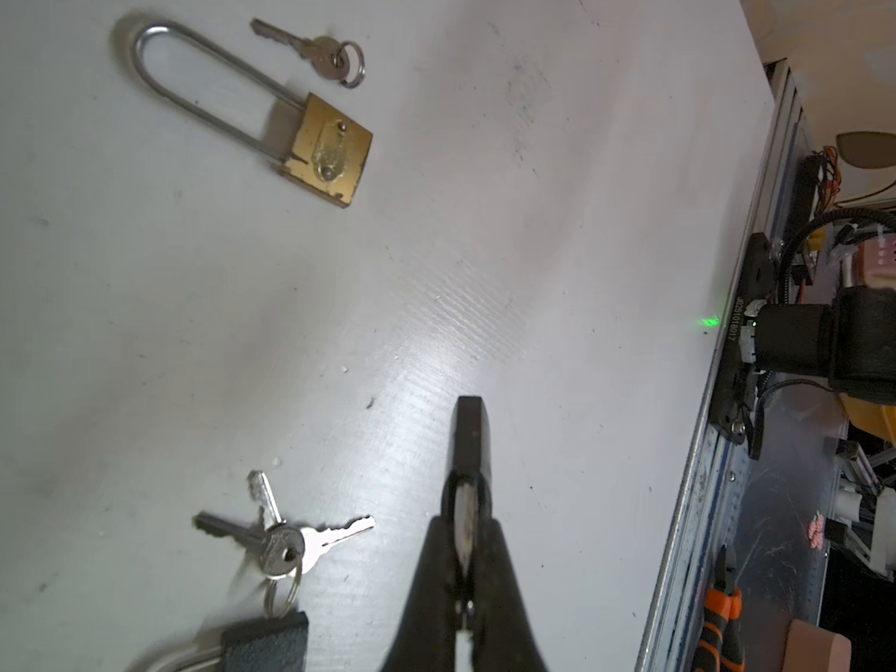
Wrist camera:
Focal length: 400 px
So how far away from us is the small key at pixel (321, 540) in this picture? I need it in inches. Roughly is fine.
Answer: Depth: 6 inches.
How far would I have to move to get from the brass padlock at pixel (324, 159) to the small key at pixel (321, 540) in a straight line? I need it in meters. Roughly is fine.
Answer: About 0.14 meters.
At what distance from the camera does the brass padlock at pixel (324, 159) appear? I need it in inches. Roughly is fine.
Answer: I'd estimate 6 inches.
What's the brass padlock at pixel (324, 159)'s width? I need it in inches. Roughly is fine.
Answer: Somewhere near 1 inch.
